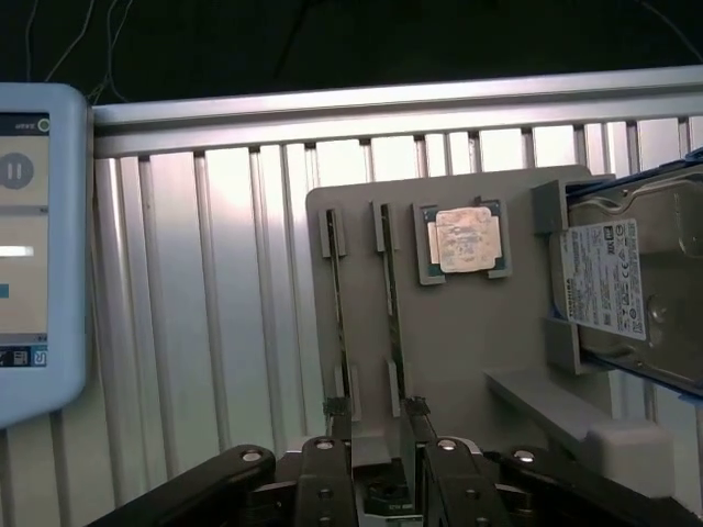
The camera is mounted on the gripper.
So how far away from us is the ram near column 391, row 292 in this picture?
(a) 15.3 cm (b) 7.8 cm (c) 29.7 cm
-> (c) 29.7 cm
camera to the processor near column 464, row 239 distance pls
(a) 62.3 cm (b) 29.5 cm
-> (b) 29.5 cm
Compute the depth of the point at column 97, row 446 in camera coordinates.
(a) 31.4 cm (b) 321.9 cm (c) 148.1 cm (d) 68.2 cm
-> (a) 31.4 cm
Checking: how far is the point at column 88, row 287 from the ram near column 391, row 292?
(a) 37.7 cm (b) 11.4 cm (c) 20.8 cm
-> (c) 20.8 cm
Distance between the processor near column 464, row 239 and the point at column 97, row 446 please
(a) 18.1 cm (b) 30.3 cm (c) 6.4 cm (d) 10.8 cm
-> (b) 30.3 cm
From the camera, how far is the point at column 88, row 287?
(a) 133.8 cm (b) 48.7 cm (c) 80.7 cm (d) 29.4 cm
-> (d) 29.4 cm
Checking: how far is the point at column 341, row 193 from my camera right now?
(a) 17.1 cm (b) 5.3 cm (c) 30.8 cm (d) 9.5 cm
-> (c) 30.8 cm
